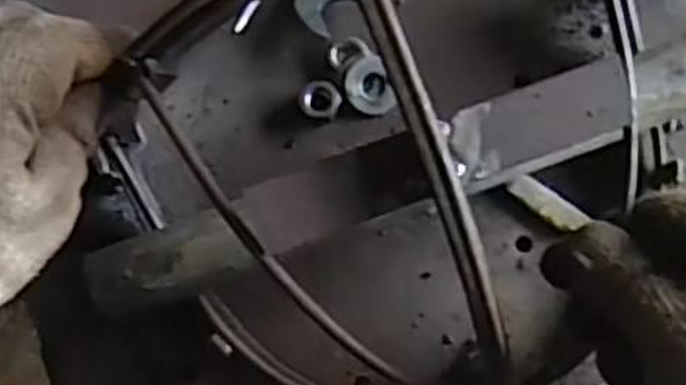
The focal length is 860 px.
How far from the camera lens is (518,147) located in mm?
315

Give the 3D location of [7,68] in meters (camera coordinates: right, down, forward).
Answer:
(-0.117, -0.043, 0.297)

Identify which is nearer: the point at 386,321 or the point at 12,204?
the point at 12,204

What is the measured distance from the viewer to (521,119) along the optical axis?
12.40 inches

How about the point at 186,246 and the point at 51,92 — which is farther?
the point at 186,246

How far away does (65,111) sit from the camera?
0.330m

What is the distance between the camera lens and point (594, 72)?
31.6 cm

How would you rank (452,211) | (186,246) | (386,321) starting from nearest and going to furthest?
(452,211)
(186,246)
(386,321)

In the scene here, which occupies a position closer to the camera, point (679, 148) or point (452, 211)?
point (452, 211)

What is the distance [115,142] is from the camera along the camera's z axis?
0.383 metres

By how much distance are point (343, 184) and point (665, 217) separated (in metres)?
0.116

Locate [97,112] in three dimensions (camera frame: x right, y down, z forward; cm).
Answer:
(-9.7, -3.1, 33.8)

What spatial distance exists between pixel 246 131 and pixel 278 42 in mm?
48

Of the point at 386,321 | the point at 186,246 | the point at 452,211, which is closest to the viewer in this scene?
the point at 452,211

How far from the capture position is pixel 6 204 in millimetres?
299

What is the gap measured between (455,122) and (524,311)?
0.394 feet

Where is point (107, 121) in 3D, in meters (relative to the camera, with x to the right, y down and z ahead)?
(-0.094, -0.028, 0.342)

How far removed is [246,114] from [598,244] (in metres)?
0.184

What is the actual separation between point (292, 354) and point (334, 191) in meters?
0.108

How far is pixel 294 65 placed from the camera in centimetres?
42.5

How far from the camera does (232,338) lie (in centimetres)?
37.4

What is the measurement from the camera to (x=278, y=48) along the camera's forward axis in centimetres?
42.7

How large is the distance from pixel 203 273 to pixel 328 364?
74mm
